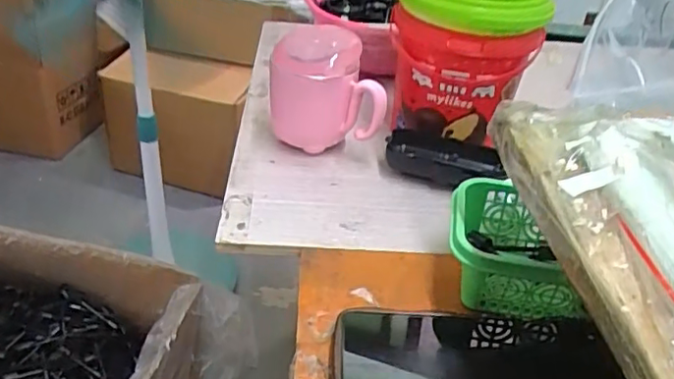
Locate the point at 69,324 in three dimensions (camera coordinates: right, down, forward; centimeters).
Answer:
(-37.8, 19.1, 85.0)

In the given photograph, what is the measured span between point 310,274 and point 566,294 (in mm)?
169

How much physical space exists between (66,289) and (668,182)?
819mm

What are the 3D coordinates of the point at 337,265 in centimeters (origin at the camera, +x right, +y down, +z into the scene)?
(0.0, 5.5, 43.7)

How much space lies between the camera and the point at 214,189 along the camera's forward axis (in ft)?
5.407

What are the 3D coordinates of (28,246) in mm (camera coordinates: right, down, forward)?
(-425, 79, 831)

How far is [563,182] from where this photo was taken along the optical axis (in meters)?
0.287

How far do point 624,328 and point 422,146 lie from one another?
34.2 centimetres

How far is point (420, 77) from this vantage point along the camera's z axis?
0.524 m

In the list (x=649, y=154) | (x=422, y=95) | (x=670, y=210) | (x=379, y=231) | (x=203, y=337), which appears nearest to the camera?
(x=670, y=210)

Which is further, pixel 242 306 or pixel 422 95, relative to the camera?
pixel 242 306

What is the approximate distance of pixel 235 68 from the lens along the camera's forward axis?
162.0cm

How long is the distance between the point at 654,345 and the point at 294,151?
15.26 inches

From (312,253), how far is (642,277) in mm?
253

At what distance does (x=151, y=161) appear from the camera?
1217 millimetres

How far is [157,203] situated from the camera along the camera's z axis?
4.400ft

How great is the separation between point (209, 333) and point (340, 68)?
0.442 meters

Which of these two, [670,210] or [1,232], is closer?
[670,210]

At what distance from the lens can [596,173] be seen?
0.927ft

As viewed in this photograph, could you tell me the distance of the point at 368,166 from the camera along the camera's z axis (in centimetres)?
54.9

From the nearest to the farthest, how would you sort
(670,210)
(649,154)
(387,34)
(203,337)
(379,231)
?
(670,210)
(649,154)
(379,231)
(387,34)
(203,337)

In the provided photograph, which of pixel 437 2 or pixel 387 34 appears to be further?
pixel 387 34

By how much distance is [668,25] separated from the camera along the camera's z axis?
0.535m
